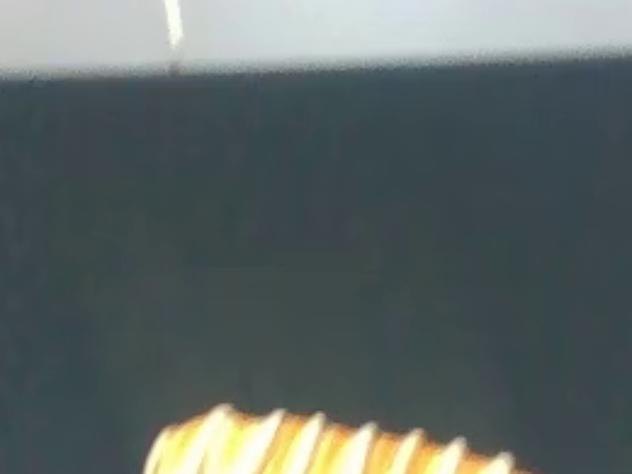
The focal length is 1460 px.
Say the depth of the spot at [482, 438].
=> 57.3 centimetres
the spot at [35, 377] further from lens than the spot at [6, 96]
Reply YES or NO.
=> NO
Which one is farther, camera-wise: the spot at [71, 365] or the spot at [594, 52]?
=> The spot at [594, 52]
Tell me if the spot at [494, 319] is nearer to the camera than 100 centimetres. Reply YES or NO.
=> YES
Is the spot at [122, 57] in excess of 200 centimetres from the lens? Reply YES or NO.
=> NO
